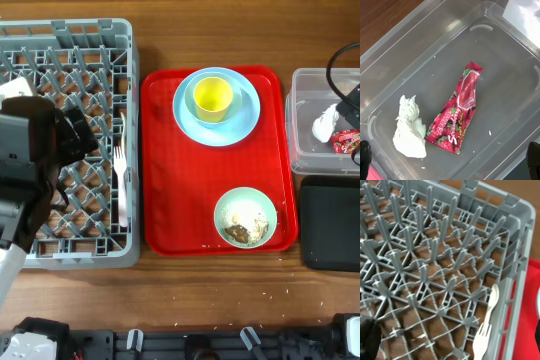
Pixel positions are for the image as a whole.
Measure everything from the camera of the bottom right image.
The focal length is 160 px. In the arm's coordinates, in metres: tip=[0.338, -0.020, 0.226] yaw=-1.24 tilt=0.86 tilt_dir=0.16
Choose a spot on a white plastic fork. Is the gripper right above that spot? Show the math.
White plastic fork: pixel (487, 325)
Where the gripper would land: (433, 333)
Gap right in the image ≈ 0.094 m
Gap up in the image ≈ 0.015 m
Image right, in the arm's axes = (cos(yaw), sin(yaw)) = (cos(-1.24), sin(-1.24)) = (0.325, -0.946)
Image up, in the arm's axes = (-sin(yaw), cos(yaw)) = (0.946, 0.325)
Move = gap right · image right + gap up · image up = 0.094 · (0.325, -0.946) + 0.015 · (0.946, 0.325) = (0.045, -0.084) m
Goal = tip + move = (0.338, -0.020) + (0.045, -0.084) = (0.383, -0.104) m
Length of the move = √(0.045² + (-0.084)²) = 0.095 m
Lined up (within 0.02 m)? 0.095 ≥ 0.02, so no
